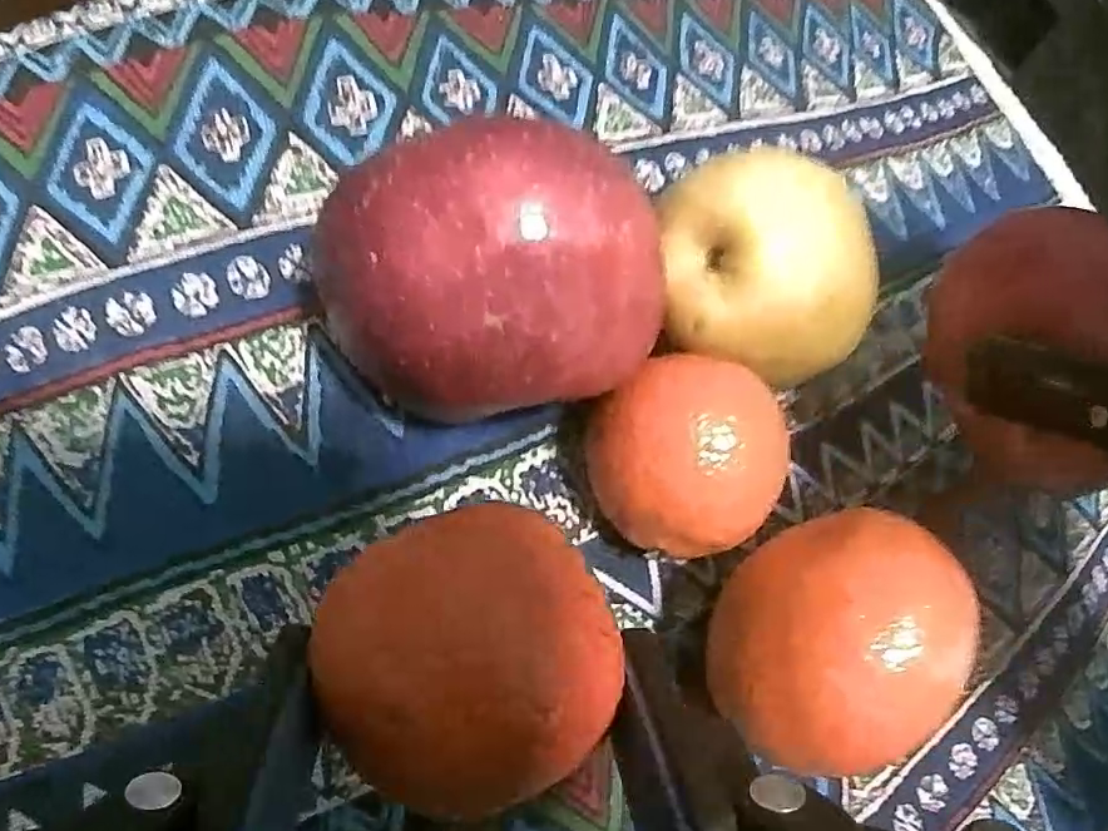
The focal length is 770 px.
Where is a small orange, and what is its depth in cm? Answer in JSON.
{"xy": [684, 453], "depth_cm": 15.8}
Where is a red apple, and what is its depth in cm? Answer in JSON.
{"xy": [481, 260], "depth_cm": 13.3}
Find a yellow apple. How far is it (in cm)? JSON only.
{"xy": [767, 243], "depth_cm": 15.5}
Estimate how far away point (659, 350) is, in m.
0.17
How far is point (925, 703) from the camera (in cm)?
12.9
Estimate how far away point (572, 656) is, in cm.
9.4
